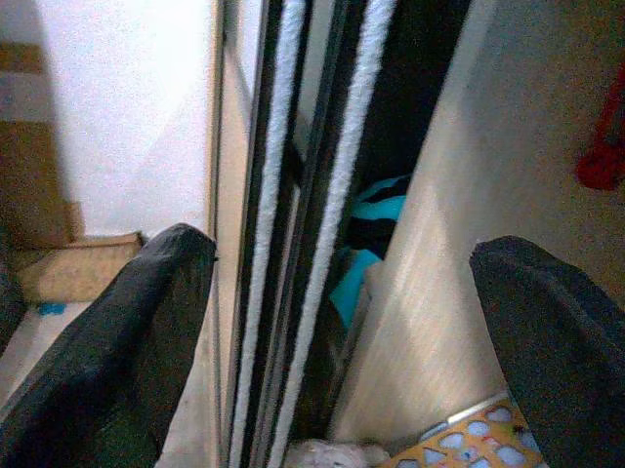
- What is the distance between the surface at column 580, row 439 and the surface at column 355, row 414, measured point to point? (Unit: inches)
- 20.2 in
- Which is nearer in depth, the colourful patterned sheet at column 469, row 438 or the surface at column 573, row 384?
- the surface at column 573, row 384
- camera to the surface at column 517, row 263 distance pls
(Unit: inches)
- 3.2 in
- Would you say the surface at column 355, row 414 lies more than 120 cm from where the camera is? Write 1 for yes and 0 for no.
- 0
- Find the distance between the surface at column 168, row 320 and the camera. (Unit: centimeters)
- 7.0 cm
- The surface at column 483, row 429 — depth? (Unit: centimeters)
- 51.7 cm
